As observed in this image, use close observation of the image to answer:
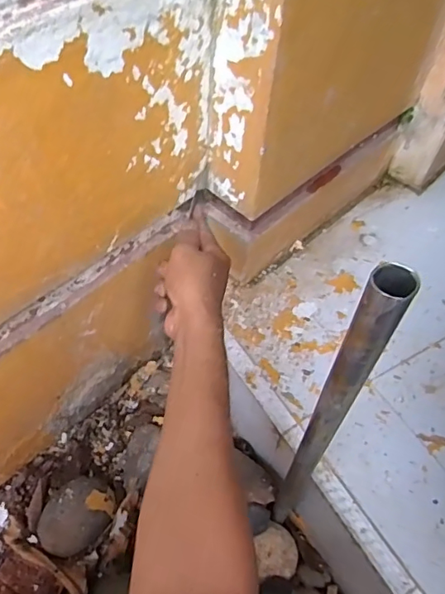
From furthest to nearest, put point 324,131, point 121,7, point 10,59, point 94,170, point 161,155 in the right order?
1. point 324,131
2. point 161,155
3. point 94,170
4. point 121,7
5. point 10,59

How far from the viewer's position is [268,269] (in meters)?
0.734

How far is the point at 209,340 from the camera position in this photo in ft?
1.490

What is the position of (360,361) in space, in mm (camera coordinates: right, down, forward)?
(76, 36, 284)

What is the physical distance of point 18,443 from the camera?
66.3 centimetres

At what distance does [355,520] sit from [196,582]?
251 millimetres

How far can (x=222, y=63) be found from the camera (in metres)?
0.509

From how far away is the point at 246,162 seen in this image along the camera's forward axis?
0.564 m

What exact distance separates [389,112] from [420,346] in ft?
1.050

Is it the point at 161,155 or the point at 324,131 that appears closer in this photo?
the point at 161,155

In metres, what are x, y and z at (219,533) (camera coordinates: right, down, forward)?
(-0.002, 0.169, 0.357)

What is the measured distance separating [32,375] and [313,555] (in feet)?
1.406

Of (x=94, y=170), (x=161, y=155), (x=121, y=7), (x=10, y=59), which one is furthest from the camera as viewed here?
(x=161, y=155)

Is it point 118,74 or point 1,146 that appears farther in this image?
point 118,74

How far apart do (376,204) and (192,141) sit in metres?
0.377

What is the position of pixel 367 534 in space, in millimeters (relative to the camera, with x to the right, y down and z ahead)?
(151, 247, 527)

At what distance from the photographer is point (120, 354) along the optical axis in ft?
2.381

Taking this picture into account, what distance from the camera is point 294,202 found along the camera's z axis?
689 millimetres

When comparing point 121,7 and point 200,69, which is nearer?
point 121,7

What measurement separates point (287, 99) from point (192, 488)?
1.225ft

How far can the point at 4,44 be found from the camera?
352mm

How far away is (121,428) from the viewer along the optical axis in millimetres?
760

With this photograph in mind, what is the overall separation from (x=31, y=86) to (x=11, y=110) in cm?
2.3
